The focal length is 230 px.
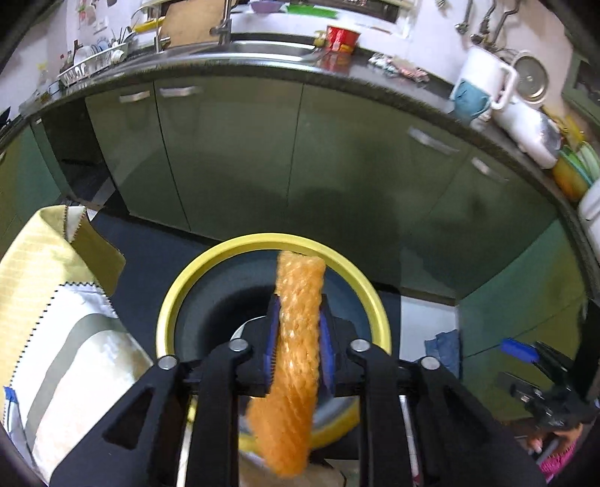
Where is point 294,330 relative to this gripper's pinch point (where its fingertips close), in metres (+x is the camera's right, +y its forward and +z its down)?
(-0.002, -0.032, 0.003)

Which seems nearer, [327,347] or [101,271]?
[327,347]

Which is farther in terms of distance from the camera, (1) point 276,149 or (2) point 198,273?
(1) point 276,149

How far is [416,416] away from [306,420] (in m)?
0.06

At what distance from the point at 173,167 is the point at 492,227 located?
40.93 inches

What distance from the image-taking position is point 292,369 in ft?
0.30

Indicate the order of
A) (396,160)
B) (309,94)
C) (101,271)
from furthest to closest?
(396,160), (309,94), (101,271)

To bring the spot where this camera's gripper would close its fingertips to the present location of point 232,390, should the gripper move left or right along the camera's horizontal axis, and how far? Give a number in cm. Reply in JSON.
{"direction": "left", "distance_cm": 1.9}

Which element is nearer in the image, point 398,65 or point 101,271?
point 101,271

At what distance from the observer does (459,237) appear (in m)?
0.61

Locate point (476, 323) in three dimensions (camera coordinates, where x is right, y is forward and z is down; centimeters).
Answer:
(79.3, 75.5, 34.8)

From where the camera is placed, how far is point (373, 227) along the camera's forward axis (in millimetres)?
679

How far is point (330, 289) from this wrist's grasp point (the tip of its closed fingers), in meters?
0.15

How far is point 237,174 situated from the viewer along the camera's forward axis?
2.034 feet

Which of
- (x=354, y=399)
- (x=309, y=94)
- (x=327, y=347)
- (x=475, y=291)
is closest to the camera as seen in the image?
(x=327, y=347)

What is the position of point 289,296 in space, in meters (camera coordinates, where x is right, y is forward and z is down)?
(-0.005, 0.112, 0.025)

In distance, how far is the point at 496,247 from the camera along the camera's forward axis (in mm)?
587

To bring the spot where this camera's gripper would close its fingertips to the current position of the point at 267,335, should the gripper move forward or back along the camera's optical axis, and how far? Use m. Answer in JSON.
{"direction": "back", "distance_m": 0.044}

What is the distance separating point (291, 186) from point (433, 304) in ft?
2.96

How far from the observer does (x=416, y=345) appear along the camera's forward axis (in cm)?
85.7

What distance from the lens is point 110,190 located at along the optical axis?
2.962 ft

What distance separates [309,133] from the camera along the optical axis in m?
0.48

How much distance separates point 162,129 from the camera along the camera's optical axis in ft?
1.71

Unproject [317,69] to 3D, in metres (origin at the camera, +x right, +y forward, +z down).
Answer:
(0.038, 0.356, -0.348)

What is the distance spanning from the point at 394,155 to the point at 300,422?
52.7 centimetres

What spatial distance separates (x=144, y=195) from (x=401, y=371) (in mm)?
1024

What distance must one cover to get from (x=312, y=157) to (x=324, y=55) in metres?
0.34
